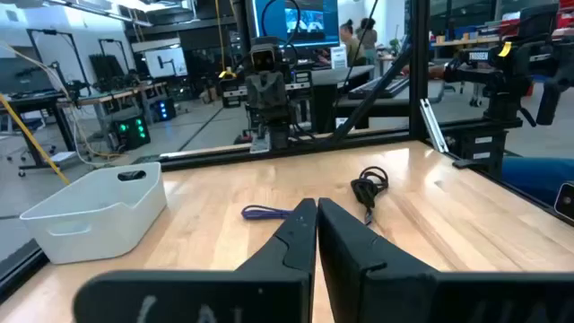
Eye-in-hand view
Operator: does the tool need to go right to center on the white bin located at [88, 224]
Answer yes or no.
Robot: no
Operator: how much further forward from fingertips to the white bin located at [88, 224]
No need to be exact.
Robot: 10 inches
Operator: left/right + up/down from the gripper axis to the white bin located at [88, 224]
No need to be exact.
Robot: left: 11 inches and down: 6 inches
